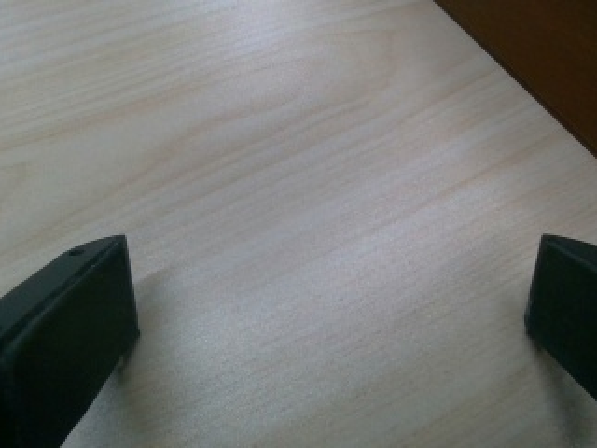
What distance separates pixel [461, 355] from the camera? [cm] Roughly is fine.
10cm.
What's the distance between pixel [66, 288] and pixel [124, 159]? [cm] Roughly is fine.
7cm.
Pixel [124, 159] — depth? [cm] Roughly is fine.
12cm.
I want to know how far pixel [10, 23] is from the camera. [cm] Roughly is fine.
15cm.
